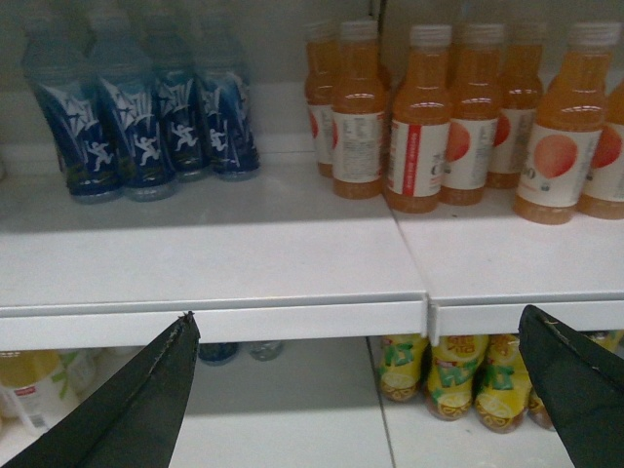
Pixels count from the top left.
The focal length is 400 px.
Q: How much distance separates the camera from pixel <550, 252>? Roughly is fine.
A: 39 cm
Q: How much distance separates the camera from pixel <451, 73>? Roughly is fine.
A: 43 cm
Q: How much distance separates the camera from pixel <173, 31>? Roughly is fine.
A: 47 cm
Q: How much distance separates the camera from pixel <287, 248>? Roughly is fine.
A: 39 cm
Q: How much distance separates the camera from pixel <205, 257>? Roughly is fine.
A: 38 cm
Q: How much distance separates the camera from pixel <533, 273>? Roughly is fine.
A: 36 cm
